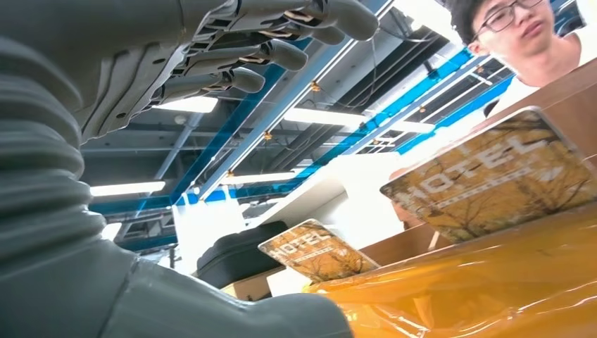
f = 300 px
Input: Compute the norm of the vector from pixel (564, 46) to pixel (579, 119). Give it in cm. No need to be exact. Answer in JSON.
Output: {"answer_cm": 65}
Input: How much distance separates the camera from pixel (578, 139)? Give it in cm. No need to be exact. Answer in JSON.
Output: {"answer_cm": 18}
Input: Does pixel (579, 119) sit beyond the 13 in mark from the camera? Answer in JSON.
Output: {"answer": false}
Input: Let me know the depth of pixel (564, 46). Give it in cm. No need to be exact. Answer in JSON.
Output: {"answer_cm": 64}
